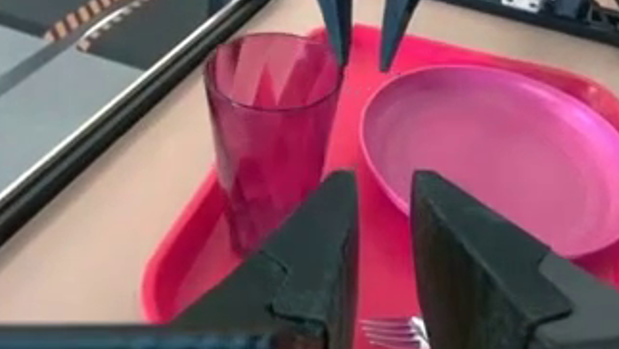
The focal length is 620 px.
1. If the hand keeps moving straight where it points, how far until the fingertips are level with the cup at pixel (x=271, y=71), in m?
Still 0.296 m.
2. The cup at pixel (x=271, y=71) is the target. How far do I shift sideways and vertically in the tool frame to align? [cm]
To center the cup at pixel (x=271, y=71) on the tool axis, the gripper moves 5.0 cm to the left and 7.5 cm down.
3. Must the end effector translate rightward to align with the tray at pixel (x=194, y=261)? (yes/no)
No.
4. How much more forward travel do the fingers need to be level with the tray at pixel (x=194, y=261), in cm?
30.6 cm from the fingertips.
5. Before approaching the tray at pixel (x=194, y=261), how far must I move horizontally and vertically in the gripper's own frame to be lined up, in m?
Shift 0.115 m to the left and 0.233 m down.
